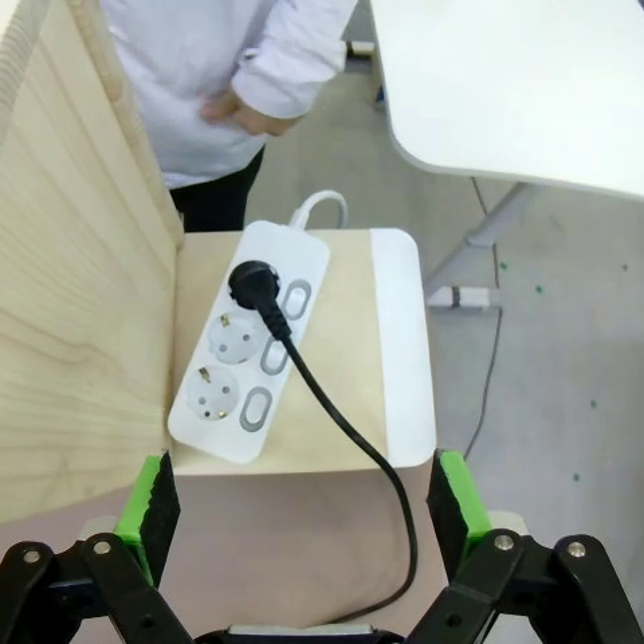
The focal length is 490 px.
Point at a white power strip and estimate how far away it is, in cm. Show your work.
Location: (228, 396)
Edge pixels: (208, 453), (289, 227)
Size in the image = √((289 − 208)² + (453 − 227)²) = 240 px
Physical size ≈ 17.8 cm
Distance = focal length × physical size / size in the image = 490 × 17.8 / 240 = 36.3 cm
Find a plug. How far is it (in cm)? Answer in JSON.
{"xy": [255, 282], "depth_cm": 32.6}
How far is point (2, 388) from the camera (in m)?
0.12
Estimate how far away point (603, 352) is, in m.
1.39
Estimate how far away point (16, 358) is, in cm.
13.0
